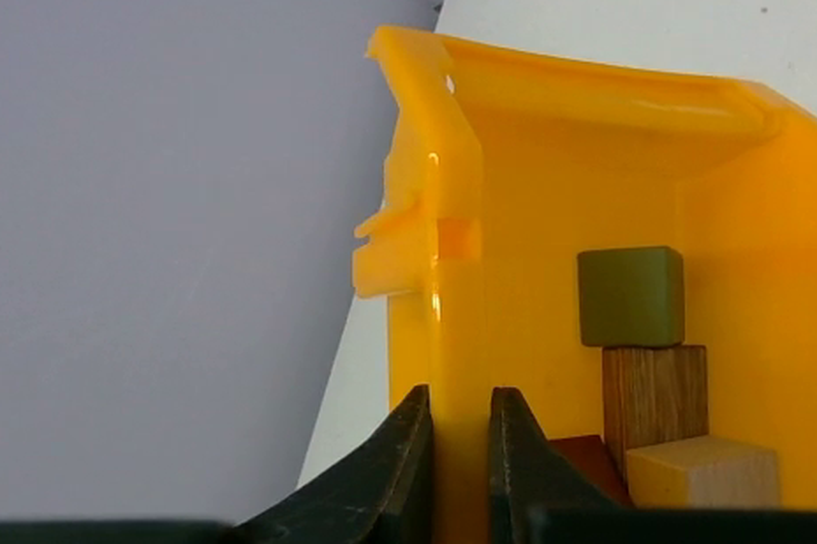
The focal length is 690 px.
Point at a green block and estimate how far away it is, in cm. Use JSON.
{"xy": [631, 287], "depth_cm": 21.7}
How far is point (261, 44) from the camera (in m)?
0.59
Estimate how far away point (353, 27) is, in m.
0.64
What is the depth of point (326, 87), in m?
0.63
